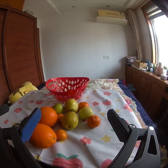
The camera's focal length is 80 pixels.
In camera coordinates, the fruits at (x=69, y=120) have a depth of 8.9 inches.
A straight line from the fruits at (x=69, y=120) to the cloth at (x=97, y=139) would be 4.3 inches long.
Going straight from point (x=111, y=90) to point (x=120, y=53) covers 75.0 inches.
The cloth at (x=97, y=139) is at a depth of 7.9 inches.
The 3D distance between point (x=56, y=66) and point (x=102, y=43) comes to 58.6 inches.
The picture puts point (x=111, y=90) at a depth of 20.5 inches.
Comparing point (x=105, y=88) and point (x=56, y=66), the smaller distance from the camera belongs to point (x=105, y=88).
